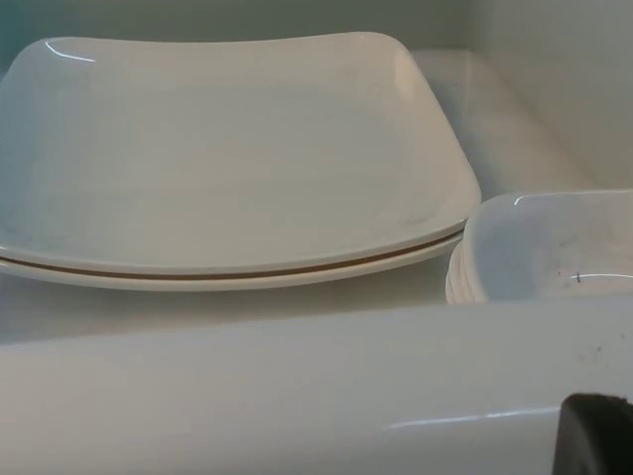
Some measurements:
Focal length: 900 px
[request] how far away is the spot at <477, 106> from the camera in this shot
Measure in millimetres. A rough figure will do.
[reply] 553 mm
[request] Check whether the spot at <146, 86> lies at a greater depth than the spot at <275, 227>. Yes or no?
[reply] yes
[request] Is the spot at <256, 45> more remote from the camera than the spot at <300, 255>? Yes or no?
[reply] yes
[request] how far apart the spot at <194, 44> and the spot at <477, 106>
Measure in millimetres. A rough figure will do.
[reply] 185 mm
[request] I'd like the distance from the camera to the spot at <194, 44>. Measure in millimetres. A rough figure will do.
[reply] 578 mm
[request] Is the spot at <113, 282> out past 200 mm from the camera? Yes or no?
[reply] yes
